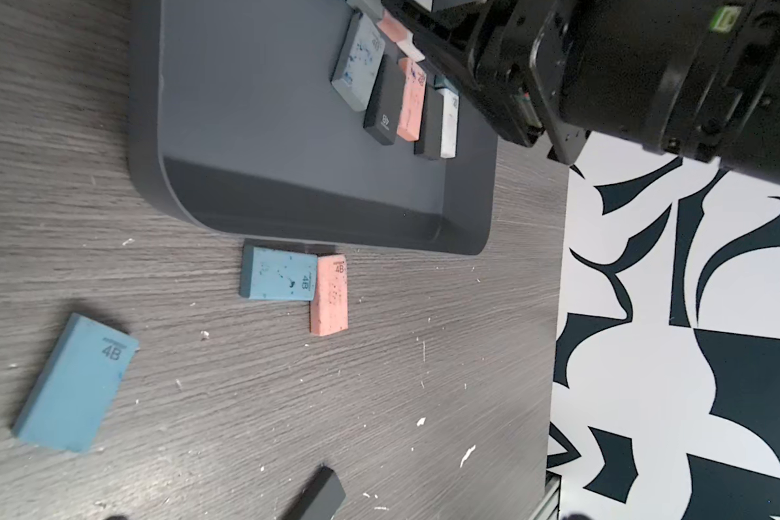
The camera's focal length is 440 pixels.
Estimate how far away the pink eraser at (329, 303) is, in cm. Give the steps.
Actual size ≈ 4.4 cm
Opposite edges: (329, 256), (329, 334)
Size in pixels = 334 - 256 = 78 px
Distance = focal length × actual size / size in pixels = 440 × 4.4 / 78 = 24.8 cm
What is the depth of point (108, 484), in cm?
18.2
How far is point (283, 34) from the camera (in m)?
0.227
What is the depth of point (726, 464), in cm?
59.1
